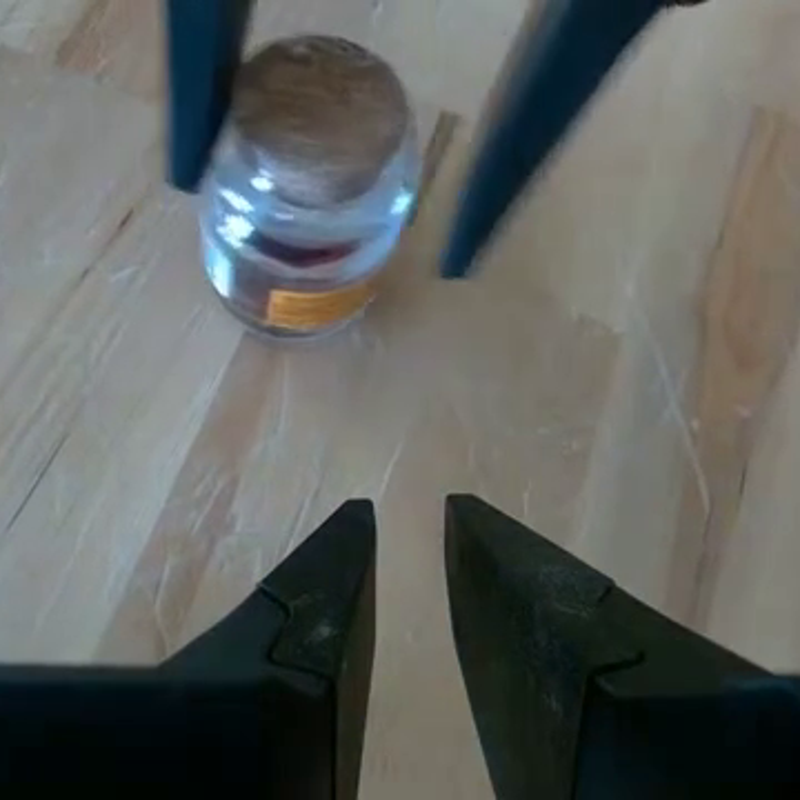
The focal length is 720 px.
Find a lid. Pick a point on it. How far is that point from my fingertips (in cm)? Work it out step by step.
Where the fingertips would meet: pixel (400, 531), depth ≈ 11.0 cm
Lid: pixel (321, 112), depth ≈ 11.7 cm
Ahead = object depth - fingertip depth = 11.7 - 11.0 = 0.7 cm
Right of the fingertips ≈ -1.2 cm
Down from the fingertips ≈ -6.7 cm
Straight-line distance = √(ahead² + right² + down²) = √(0.7² + (-1.2)² + (-6.7)²) = 6.8 cm
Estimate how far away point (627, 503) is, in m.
0.170
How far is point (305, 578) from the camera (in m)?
0.076
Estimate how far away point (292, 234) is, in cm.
12.3
